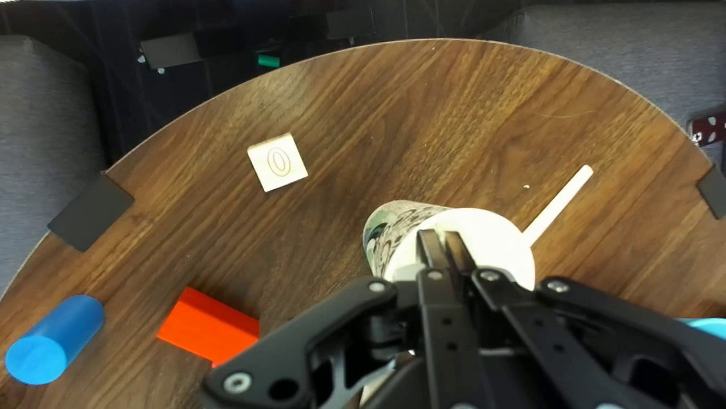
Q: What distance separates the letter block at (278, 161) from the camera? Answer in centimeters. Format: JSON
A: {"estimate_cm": 27.5}
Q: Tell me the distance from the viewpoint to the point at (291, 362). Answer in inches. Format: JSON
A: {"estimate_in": 3.6}
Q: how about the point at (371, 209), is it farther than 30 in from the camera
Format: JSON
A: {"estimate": false}
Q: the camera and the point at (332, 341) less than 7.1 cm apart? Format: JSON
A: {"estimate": false}
